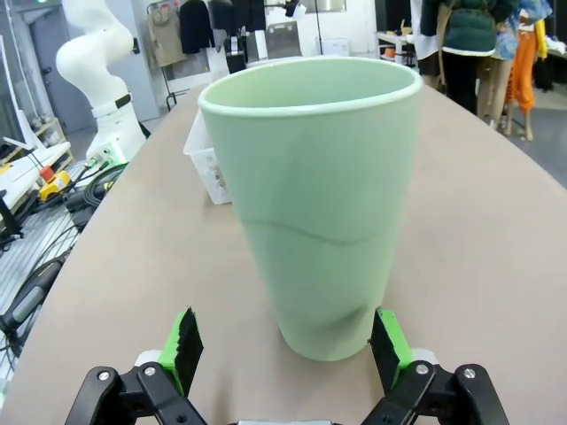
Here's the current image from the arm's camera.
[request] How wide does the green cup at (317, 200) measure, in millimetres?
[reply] 72 millimetres
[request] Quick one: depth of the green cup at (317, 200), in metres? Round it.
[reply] 0.11 metres
